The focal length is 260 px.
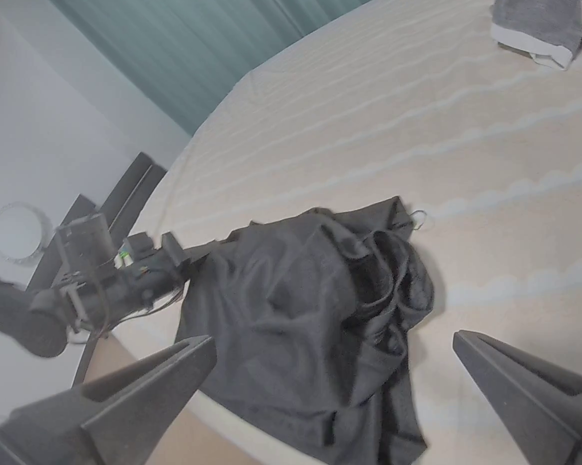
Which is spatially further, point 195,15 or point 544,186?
point 195,15

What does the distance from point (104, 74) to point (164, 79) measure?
2.014 ft

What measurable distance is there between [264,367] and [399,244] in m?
0.147

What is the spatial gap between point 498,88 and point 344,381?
0.331 m

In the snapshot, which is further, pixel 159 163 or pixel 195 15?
pixel 159 163

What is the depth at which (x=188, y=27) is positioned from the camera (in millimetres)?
1509

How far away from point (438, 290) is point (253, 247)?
0.188m

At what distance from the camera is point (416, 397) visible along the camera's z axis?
5.54 inches

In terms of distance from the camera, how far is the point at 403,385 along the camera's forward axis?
143 millimetres

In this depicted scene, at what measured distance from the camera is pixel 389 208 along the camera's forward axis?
211 millimetres

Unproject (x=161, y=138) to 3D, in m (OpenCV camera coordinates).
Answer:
(-1.280, -0.888, 2.328)

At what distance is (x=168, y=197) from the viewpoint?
0.827m

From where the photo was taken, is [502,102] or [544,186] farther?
[502,102]

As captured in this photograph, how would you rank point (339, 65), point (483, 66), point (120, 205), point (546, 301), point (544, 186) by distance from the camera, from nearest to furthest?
point (546, 301), point (544, 186), point (483, 66), point (339, 65), point (120, 205)

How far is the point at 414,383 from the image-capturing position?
147 millimetres

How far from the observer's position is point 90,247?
9.65 inches

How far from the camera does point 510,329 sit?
4.78 inches

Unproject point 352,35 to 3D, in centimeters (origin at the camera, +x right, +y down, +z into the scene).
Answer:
(17.1, -59.4, 63.9)

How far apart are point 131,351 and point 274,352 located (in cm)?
43.3

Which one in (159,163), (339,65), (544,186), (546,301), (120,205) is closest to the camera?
(546,301)

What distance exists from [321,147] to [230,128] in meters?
0.548

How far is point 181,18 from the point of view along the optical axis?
1.453m

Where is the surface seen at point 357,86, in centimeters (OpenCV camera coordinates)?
(11.6, -26.5, 41.8)
